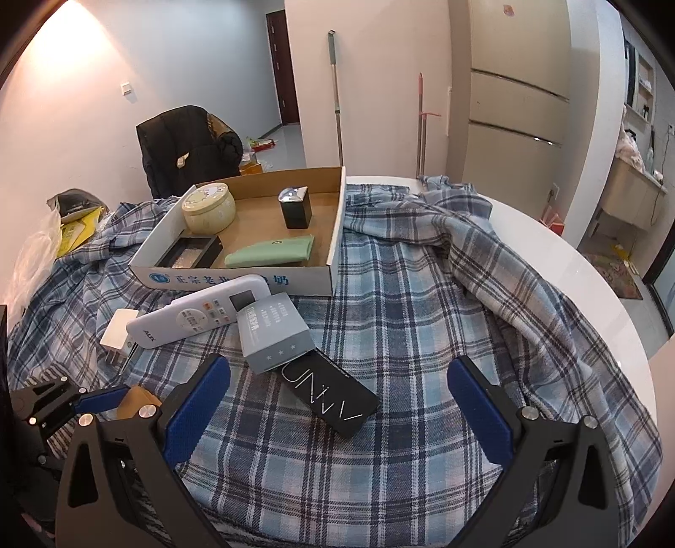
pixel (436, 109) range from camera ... 120.1 cm
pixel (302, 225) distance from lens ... 29.8 cm
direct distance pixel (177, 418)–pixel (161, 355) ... 17.8 cm
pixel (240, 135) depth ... 275.4 cm
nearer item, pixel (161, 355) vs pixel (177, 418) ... pixel (177, 418)
